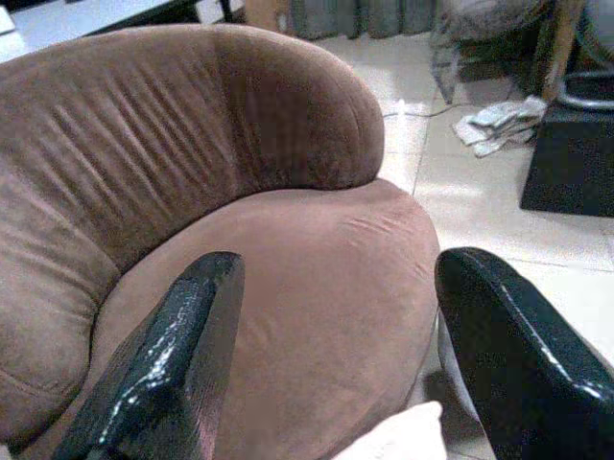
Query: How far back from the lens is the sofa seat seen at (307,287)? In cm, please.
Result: 62.7
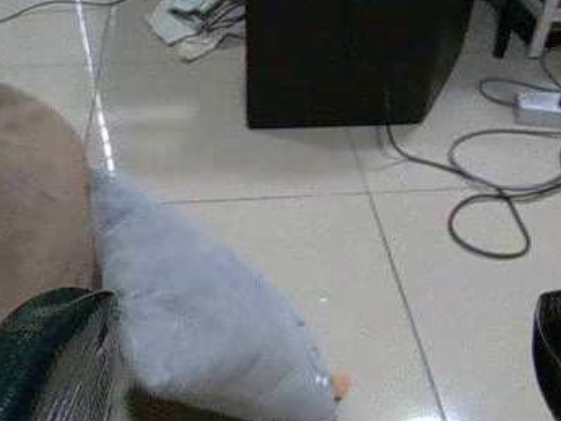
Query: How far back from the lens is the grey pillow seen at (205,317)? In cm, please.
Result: 65.2
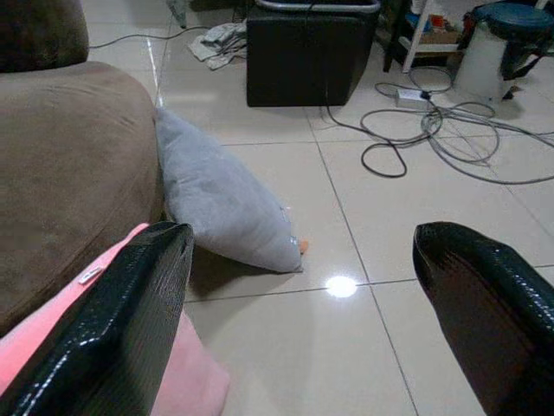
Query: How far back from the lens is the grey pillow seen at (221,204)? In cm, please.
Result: 56.5
